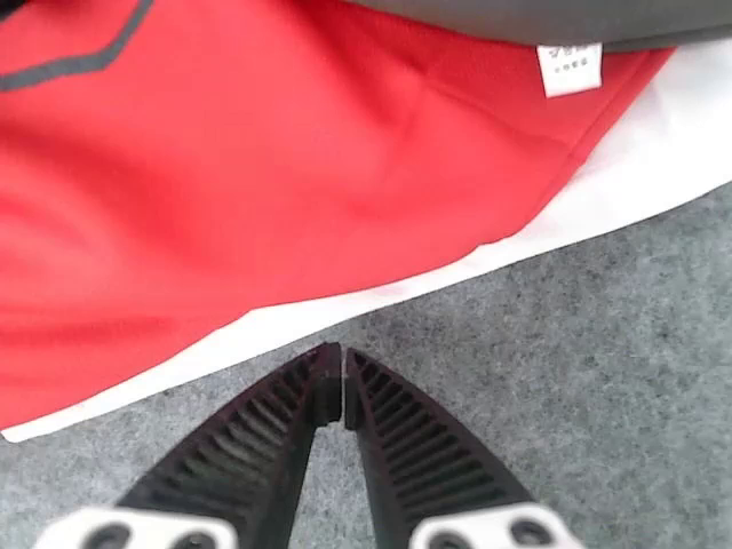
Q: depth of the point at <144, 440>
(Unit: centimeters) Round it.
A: about 14 centimeters
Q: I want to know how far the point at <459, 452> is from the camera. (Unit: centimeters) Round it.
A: about 9 centimeters
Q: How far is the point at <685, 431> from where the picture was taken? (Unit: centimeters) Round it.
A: about 13 centimeters
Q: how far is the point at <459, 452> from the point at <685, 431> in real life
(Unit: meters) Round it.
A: about 0.08 meters
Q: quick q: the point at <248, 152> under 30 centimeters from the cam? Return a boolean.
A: true
